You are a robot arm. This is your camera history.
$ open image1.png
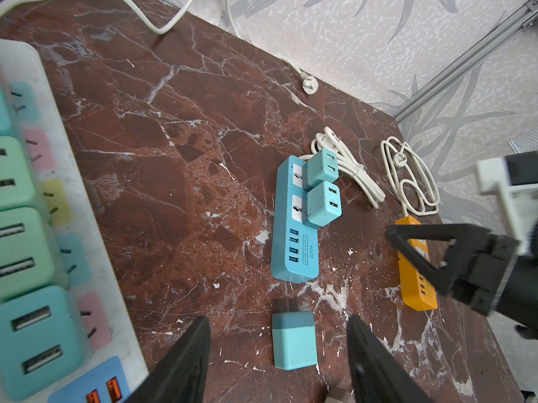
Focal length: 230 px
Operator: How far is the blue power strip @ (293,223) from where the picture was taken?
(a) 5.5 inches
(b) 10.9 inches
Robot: b
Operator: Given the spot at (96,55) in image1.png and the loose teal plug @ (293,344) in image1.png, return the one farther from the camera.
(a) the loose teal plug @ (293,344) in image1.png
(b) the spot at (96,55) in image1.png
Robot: b
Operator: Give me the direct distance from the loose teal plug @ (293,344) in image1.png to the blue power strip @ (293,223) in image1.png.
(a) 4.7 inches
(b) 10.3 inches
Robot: a
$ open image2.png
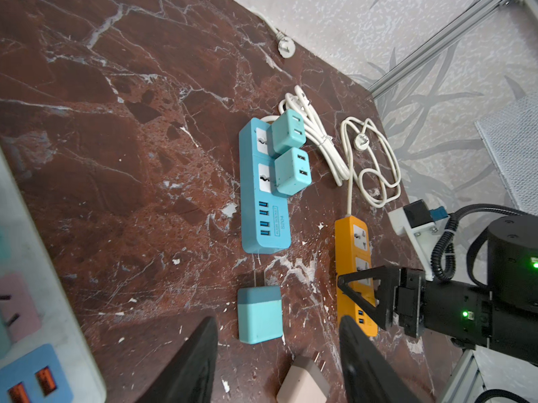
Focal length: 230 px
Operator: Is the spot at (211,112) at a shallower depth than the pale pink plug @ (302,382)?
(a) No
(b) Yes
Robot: a
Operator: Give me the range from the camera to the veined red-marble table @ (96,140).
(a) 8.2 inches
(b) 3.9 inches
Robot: a
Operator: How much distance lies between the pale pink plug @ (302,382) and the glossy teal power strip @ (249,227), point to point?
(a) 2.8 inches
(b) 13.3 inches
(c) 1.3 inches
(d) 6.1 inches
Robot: d
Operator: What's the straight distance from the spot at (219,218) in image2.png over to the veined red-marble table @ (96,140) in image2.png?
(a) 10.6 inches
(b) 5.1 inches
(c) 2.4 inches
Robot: b
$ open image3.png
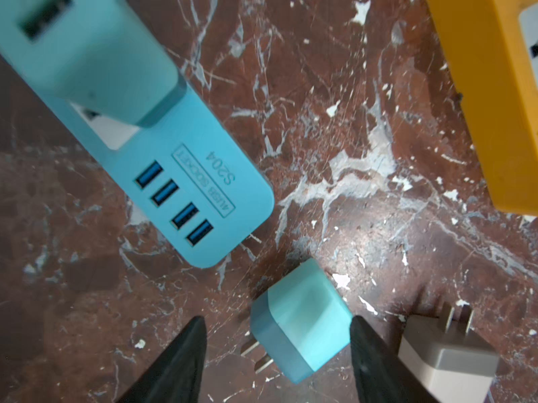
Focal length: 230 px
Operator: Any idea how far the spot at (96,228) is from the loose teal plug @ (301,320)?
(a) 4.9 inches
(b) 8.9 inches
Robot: a
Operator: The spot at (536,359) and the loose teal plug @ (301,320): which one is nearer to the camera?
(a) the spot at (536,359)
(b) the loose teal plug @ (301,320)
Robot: b
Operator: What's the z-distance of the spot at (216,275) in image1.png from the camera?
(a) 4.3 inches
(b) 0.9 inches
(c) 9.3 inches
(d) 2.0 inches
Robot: c
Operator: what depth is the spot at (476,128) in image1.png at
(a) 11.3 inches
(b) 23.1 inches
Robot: b
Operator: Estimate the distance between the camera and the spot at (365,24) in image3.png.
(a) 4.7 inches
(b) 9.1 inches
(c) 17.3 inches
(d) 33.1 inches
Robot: a
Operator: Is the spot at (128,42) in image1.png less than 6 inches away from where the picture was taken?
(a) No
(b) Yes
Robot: a
